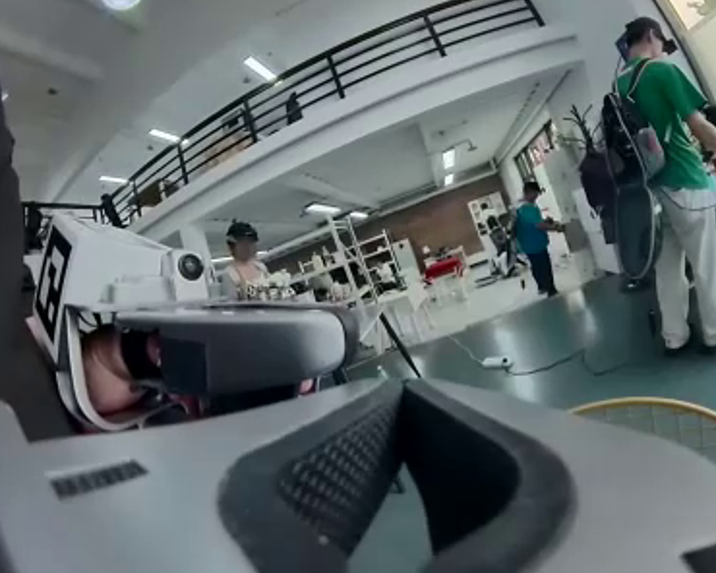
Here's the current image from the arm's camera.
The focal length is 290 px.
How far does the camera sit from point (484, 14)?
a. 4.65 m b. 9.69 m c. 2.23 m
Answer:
c. 2.23 m
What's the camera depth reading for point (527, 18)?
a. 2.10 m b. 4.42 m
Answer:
a. 2.10 m
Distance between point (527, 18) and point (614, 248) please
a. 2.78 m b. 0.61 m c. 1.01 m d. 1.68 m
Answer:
a. 2.78 m
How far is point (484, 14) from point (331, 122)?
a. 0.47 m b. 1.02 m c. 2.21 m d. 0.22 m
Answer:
c. 2.21 m
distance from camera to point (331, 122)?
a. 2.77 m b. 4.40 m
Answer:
a. 2.77 m
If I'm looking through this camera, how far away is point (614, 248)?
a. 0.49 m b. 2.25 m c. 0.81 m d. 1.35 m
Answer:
b. 2.25 m
